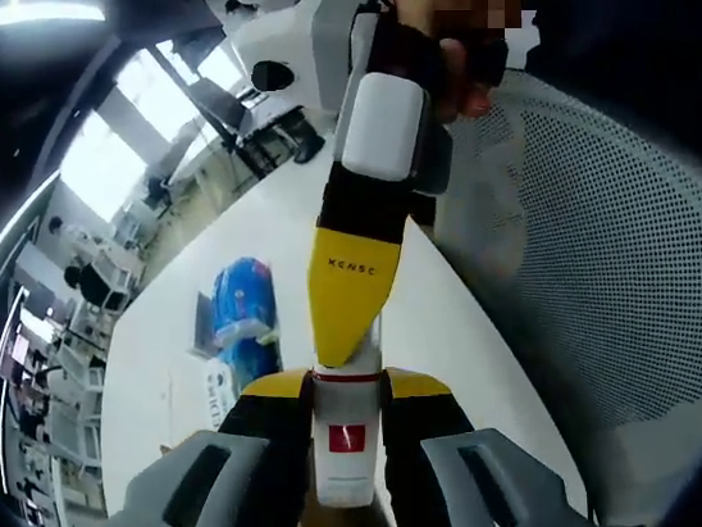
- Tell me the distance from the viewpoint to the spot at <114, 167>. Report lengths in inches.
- 132.2 in.
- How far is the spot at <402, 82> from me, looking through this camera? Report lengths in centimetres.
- 6.9 cm.
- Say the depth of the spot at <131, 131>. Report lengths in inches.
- 128.3 in.
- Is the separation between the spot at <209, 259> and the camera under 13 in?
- Nope.
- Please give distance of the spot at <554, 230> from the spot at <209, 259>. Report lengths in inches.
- 26.3 in.
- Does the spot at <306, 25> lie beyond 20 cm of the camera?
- Nope.
